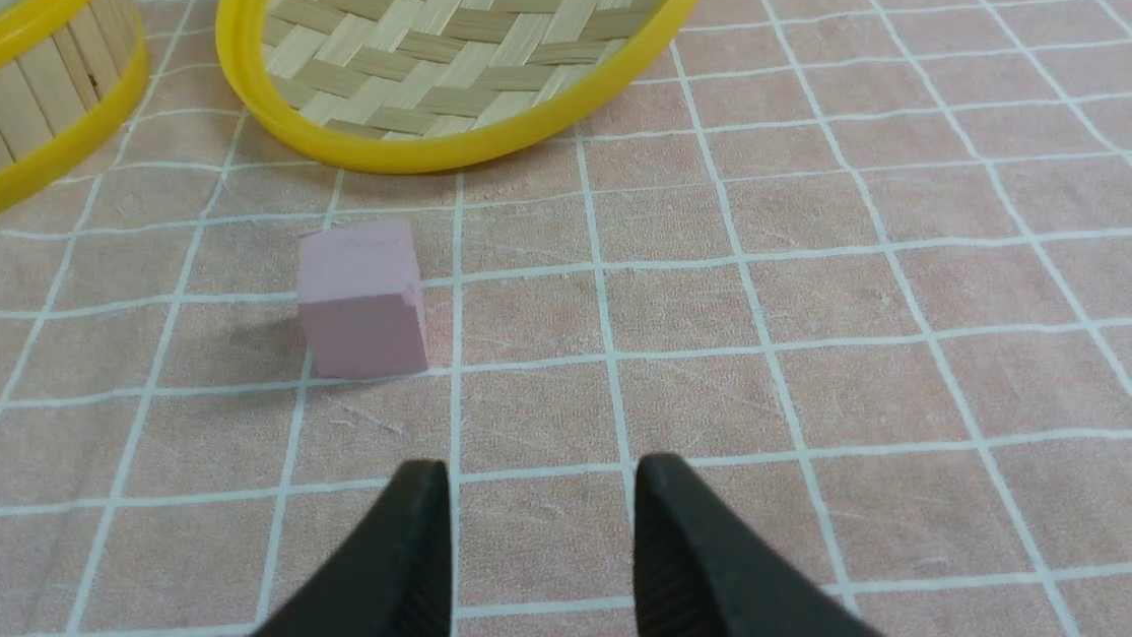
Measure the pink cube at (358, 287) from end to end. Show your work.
Actual size ≈ 4.8 cm
Endpoints: (351, 226), (370, 378)
Size in pixels = √((370 − 351)² + (378 − 226)²) = 153 px
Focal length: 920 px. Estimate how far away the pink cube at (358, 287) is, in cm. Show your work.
Depth = focal length × actual size ÷ size in pixels = 920 × 4.8 ÷ 153 = 28.9 cm
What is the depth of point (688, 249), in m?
0.317
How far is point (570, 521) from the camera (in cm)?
24.4
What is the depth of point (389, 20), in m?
0.428
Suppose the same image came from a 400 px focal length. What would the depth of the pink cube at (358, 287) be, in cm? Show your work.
Depth = focal length × actual size ÷ size in pixels = 400 × 4.8 ÷ 153 = 12.5 cm
